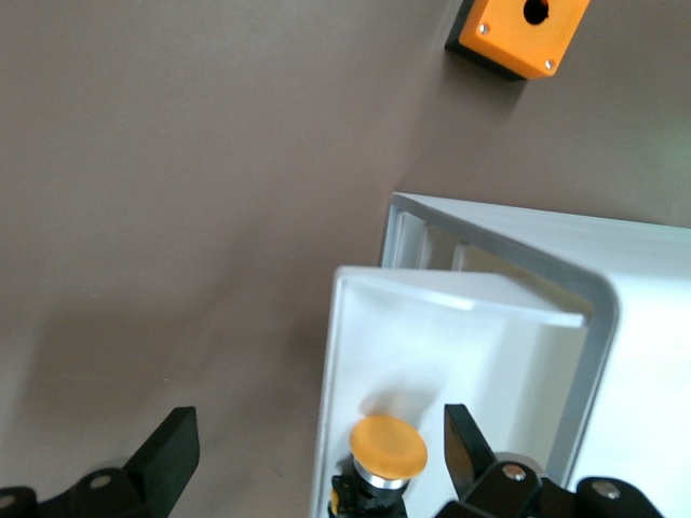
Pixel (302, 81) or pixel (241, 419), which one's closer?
pixel (302, 81)
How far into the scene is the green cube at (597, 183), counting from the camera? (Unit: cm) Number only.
not found
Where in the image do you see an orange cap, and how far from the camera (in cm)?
(389, 447), 19.6 cm
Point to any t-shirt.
can't see any t-shirt
